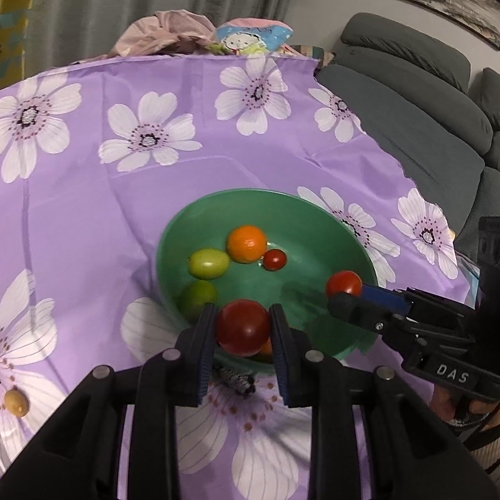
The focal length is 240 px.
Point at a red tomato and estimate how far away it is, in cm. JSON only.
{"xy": [243, 327], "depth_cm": 10.3}
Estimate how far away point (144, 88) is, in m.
0.404
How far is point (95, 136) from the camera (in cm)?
37.5
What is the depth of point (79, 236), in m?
0.256
